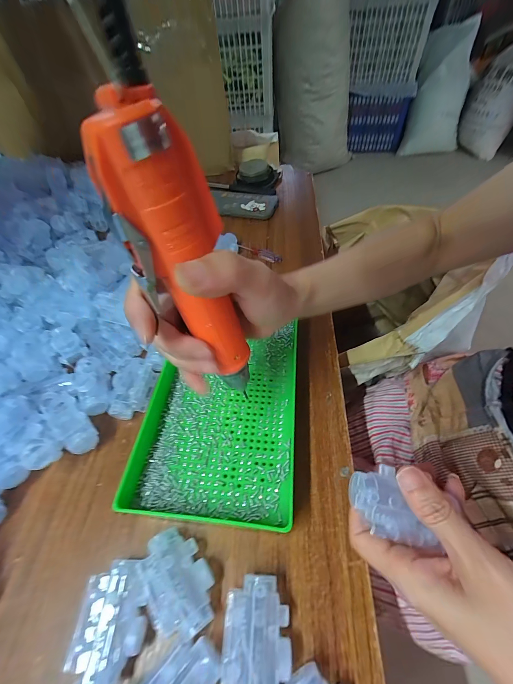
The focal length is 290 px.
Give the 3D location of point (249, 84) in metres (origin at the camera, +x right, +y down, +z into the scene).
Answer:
(-0.036, -1.329, 1.487)

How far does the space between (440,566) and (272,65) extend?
1.908 m

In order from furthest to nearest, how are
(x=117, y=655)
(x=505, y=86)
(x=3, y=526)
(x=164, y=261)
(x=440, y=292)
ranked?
1. (x=505, y=86)
2. (x=440, y=292)
3. (x=3, y=526)
4. (x=117, y=655)
5. (x=164, y=261)

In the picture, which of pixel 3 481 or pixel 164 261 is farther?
pixel 3 481

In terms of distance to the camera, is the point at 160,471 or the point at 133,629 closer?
the point at 133,629

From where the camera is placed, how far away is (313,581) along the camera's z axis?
23.0 cm

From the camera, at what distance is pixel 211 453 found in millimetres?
286

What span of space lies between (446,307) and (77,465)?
1.548ft

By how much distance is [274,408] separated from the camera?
30.9 cm

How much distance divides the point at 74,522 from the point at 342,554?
0.241m

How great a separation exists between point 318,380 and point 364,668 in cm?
23.0

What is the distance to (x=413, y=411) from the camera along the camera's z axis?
1.299ft

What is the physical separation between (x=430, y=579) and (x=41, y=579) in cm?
29.8

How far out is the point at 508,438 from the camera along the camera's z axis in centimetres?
29.7

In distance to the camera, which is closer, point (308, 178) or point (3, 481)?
point (3, 481)

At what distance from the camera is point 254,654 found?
0.191 m

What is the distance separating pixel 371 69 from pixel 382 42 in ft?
0.361

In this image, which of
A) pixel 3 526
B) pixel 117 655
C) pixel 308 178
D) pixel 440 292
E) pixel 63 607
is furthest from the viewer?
pixel 308 178

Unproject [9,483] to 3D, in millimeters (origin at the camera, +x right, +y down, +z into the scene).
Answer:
(-231, 133, 270)

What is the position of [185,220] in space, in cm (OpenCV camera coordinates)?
(-3.4, -5.8, 13.8)

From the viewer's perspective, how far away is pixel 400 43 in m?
1.578

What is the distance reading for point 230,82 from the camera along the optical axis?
145.9 centimetres

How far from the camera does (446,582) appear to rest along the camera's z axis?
0.528ft
